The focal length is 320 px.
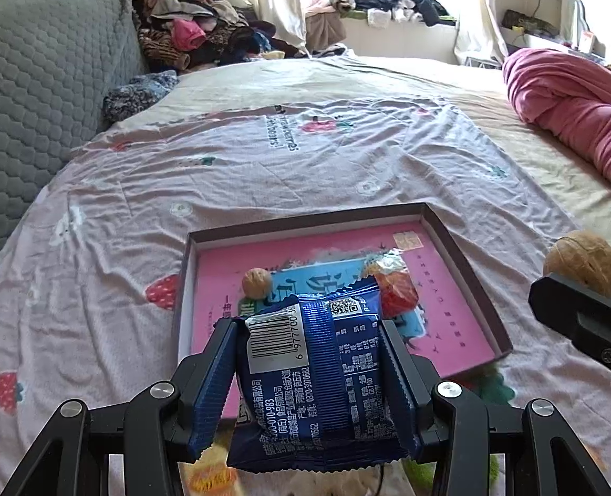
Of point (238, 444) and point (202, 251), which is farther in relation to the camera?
point (202, 251)

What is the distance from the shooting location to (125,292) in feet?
1.142

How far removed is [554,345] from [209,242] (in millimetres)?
420

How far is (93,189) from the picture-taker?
0.511 meters

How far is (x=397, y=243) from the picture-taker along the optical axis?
1.277ft

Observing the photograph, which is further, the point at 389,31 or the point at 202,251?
the point at 389,31

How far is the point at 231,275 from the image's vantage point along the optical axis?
0.365 m

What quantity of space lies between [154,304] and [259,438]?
286 millimetres

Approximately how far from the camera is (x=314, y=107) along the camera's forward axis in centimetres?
74.9

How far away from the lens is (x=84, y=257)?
390 millimetres

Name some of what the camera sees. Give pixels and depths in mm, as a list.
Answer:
- red wrapped candy (396, 285): 283 mm
- shallow pink-bottomed box lid (468, 276): 319 mm
- blue snack packet (314, 388): 104 mm
- yellow wrapped snack (220, 493): 180 mm
- strawberry-print sheet (262, 157): 554 mm
- small walnut (257, 283): 325 mm

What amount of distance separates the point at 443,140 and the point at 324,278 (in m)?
0.421

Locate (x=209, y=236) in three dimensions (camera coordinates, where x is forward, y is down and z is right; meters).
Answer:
(0.387, -0.013, -0.118)

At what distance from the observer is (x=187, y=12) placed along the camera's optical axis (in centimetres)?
134.2

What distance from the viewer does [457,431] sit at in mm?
61

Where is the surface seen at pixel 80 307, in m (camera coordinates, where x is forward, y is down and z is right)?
(0.329, 0.075, -0.280)

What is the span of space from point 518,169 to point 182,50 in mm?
1519

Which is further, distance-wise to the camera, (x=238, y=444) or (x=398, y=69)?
(x=398, y=69)
